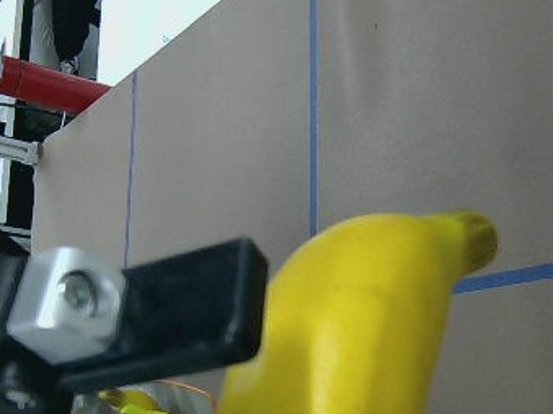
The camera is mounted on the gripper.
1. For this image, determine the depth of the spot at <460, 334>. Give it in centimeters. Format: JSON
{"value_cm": 55.3}
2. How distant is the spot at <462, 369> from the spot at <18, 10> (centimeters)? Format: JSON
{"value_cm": 190.1}
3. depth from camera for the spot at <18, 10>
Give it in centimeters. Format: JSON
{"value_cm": 211.6}
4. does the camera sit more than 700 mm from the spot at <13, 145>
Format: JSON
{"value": true}
